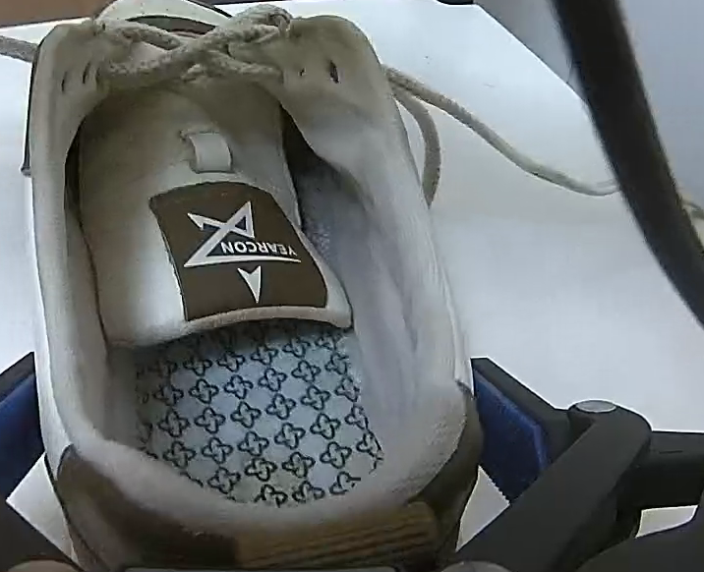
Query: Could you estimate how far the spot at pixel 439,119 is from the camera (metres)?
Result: around 0.334 metres
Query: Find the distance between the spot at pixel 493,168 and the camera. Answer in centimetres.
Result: around 31.5 centimetres
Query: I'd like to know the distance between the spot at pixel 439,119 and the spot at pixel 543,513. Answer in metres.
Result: around 0.277 metres
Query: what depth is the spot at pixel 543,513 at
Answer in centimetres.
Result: around 7.8 centimetres
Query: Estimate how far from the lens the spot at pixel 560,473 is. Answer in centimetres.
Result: around 8.6 centimetres
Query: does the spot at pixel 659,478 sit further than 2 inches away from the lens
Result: yes
